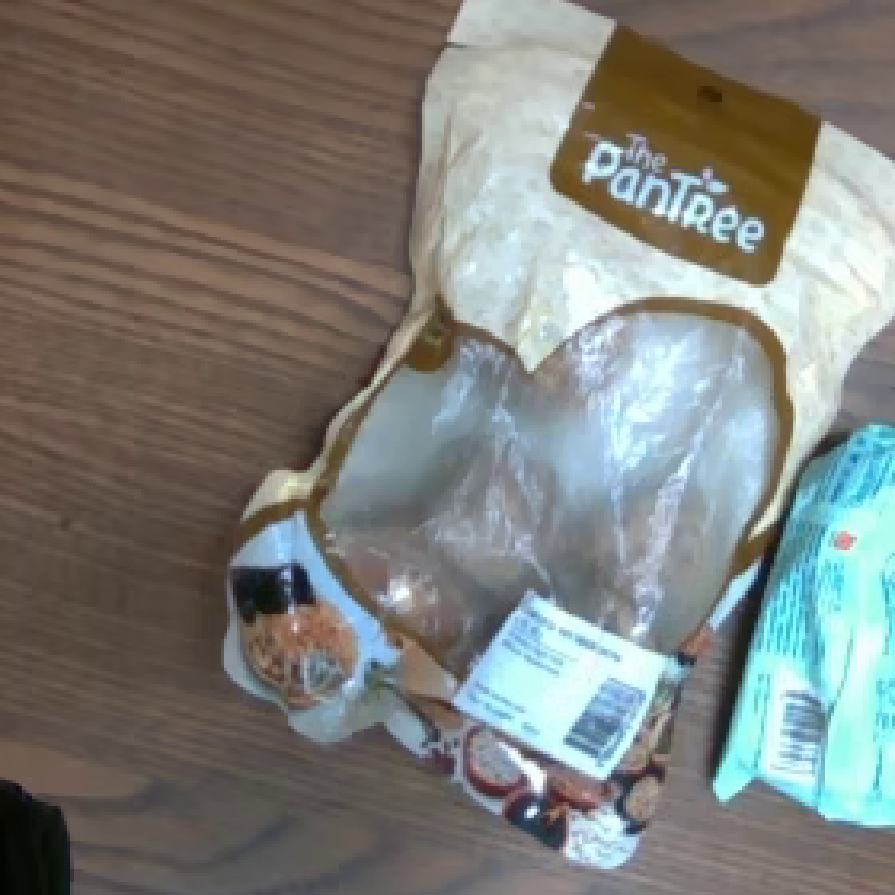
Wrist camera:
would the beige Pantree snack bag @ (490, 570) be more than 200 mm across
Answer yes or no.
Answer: No
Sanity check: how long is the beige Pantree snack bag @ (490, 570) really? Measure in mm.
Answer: 210 mm
